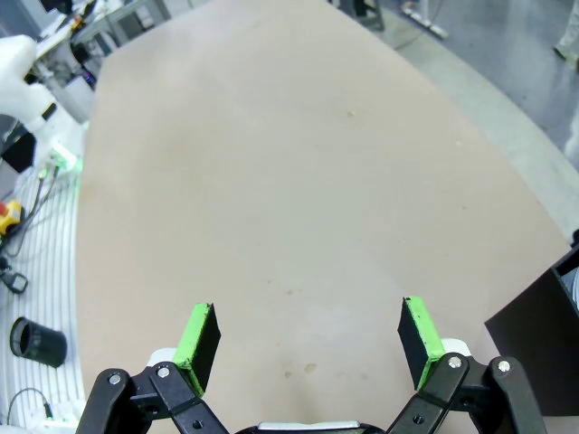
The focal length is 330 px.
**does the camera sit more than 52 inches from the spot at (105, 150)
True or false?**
false

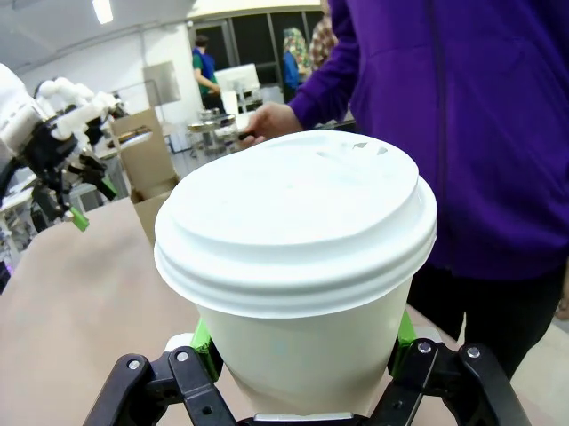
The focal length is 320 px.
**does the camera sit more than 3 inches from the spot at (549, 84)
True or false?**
true

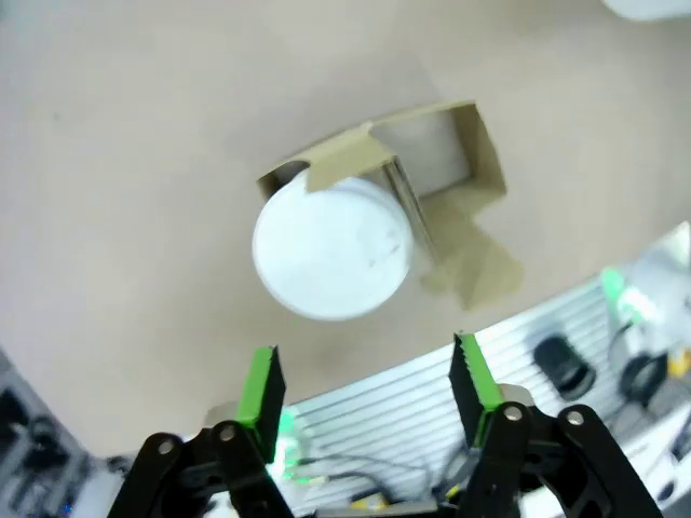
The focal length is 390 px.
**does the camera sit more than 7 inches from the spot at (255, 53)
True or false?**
true

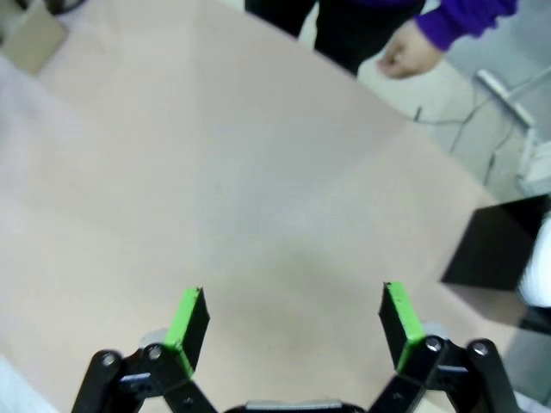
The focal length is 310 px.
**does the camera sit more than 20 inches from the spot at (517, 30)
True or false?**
true

